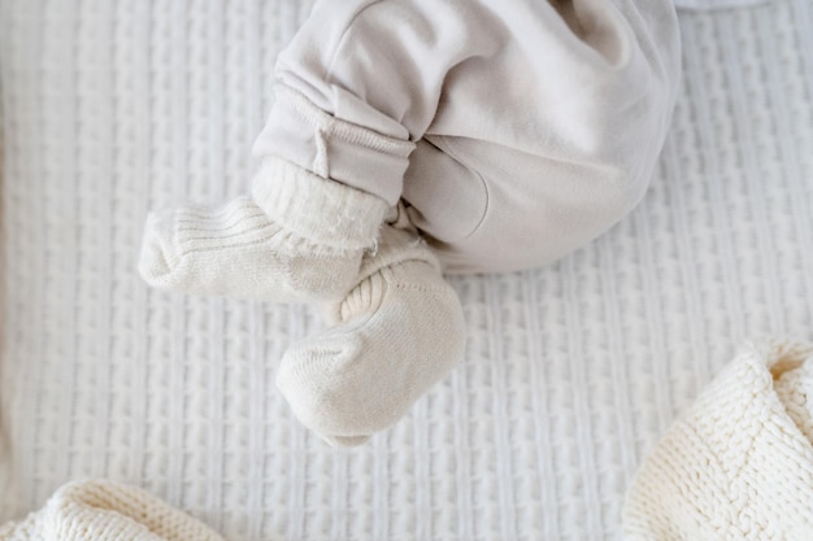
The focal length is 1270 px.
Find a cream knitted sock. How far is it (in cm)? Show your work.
Position in the image: (266, 240)
Edges: (139, 261), (381, 222)
Size in the image = sqrt((381 - 139)^2 + (261 - 222)^2) = 245 px
Actual size: about 9.7 cm
Distance from the camera = focal length * actual size / size in the image = 1270 * 9.7 / 245 = 50.3 cm
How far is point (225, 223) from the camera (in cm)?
51.1
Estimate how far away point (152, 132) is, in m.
0.611
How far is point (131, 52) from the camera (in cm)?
61.5
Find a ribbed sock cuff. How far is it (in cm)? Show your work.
Position in the image: (317, 206)
Edges: (255, 179), (377, 231)
Size in the image = sqrt((377 - 255)^2 + (231 - 179)^2) = 133 px
Actual size: about 5.1 cm
Distance from the camera = focal length * actual size / size in the image = 1270 * 5.1 / 133 = 48.7 cm
